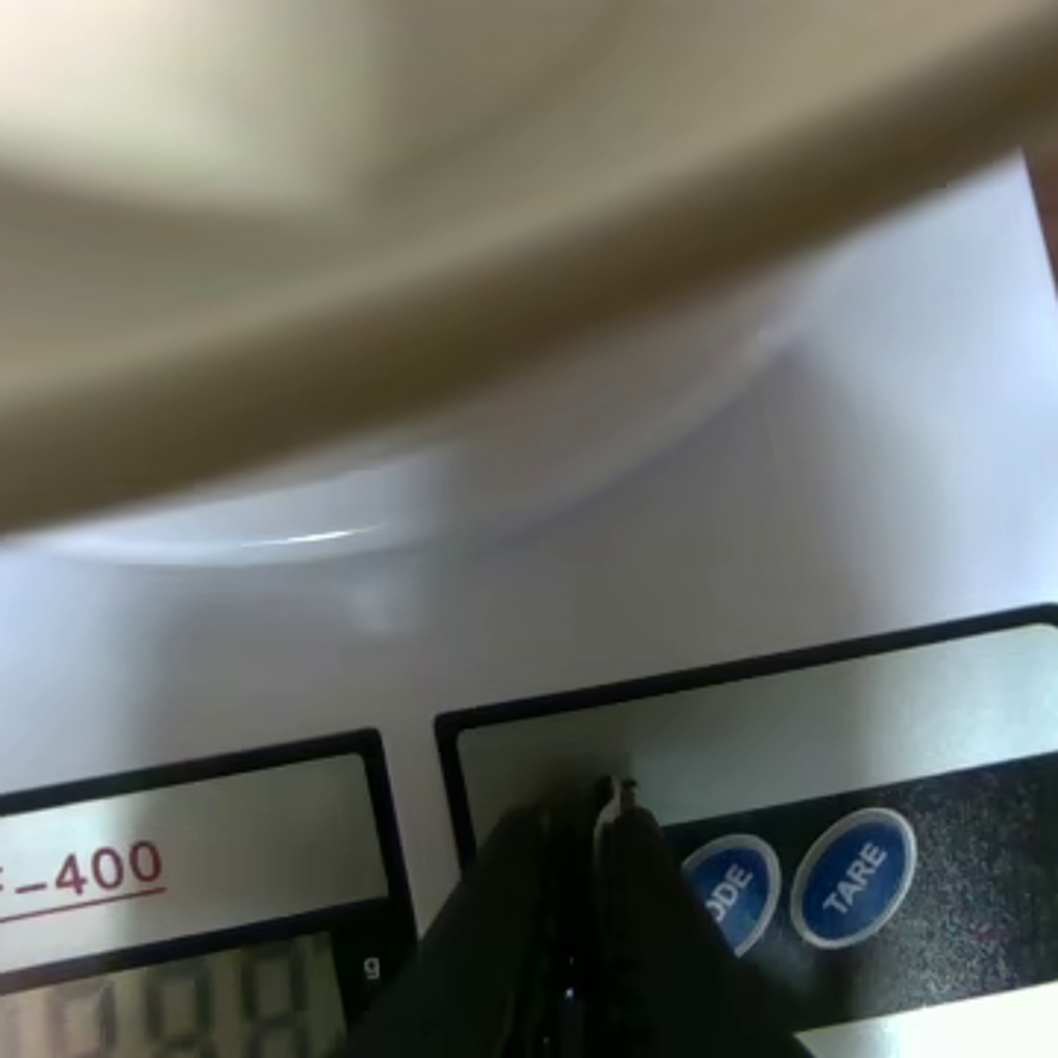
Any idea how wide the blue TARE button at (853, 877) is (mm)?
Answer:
Probably around 11 mm.
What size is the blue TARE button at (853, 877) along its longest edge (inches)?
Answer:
I'd put the blue TARE button at (853, 877) at 0.6 in.
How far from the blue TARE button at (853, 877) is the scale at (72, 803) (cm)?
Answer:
About 7.8 cm, straight-line.
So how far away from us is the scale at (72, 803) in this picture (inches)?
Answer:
3.6 in or so.
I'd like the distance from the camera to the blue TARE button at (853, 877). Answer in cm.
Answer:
I'd say 9.7 cm.
